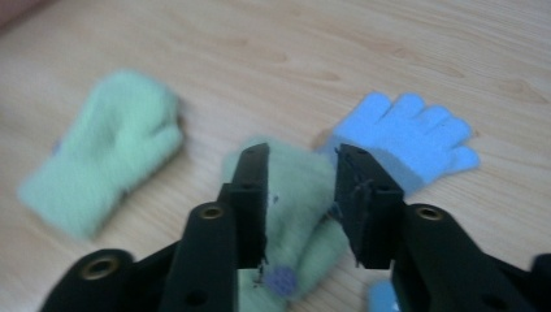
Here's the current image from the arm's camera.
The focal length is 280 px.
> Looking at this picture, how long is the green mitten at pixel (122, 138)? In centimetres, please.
10.8 cm
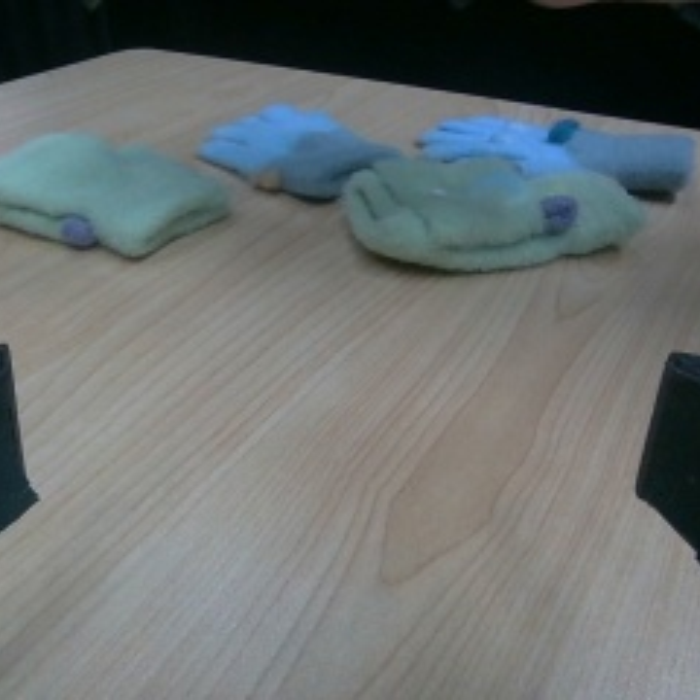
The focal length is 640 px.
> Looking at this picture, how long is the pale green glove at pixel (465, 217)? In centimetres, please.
11.9 cm
